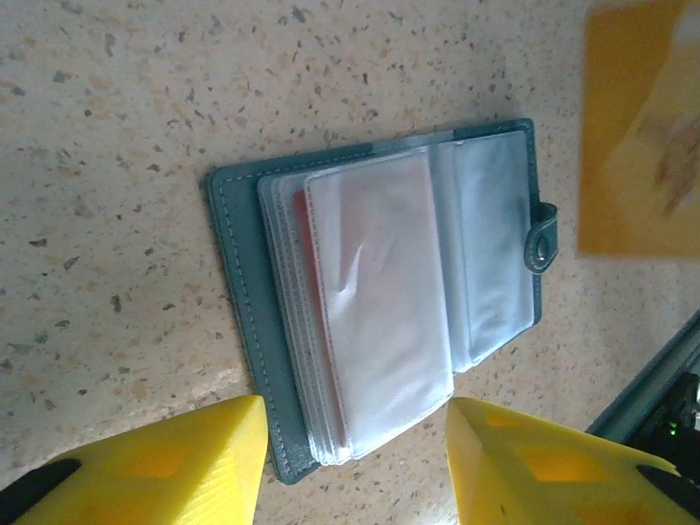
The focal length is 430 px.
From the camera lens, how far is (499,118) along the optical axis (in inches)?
7.52

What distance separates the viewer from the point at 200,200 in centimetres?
11.7

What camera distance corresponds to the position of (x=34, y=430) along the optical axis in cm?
10.0

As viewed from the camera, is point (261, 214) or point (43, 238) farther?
point (261, 214)

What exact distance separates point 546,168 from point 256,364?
17.8 centimetres

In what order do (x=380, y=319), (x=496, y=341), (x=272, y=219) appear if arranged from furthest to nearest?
(x=496, y=341)
(x=380, y=319)
(x=272, y=219)

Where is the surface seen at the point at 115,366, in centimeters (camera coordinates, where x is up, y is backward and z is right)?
(-2.7, -10.9, -6.0)

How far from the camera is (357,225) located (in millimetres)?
127

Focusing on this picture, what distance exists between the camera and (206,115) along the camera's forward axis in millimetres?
115

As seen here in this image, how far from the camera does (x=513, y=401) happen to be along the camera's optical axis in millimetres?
229

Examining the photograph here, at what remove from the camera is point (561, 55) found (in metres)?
0.216

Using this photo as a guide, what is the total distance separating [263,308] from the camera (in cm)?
12.6

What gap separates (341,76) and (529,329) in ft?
0.549

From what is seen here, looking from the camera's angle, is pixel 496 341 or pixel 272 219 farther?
pixel 496 341

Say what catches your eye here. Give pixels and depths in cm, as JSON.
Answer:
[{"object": "open card holder", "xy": [235, 284], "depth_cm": 12.1}]

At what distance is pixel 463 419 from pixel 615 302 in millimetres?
270

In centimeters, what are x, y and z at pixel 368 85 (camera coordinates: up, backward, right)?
(6.0, -14.6, 0.6)

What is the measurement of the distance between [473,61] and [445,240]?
78mm
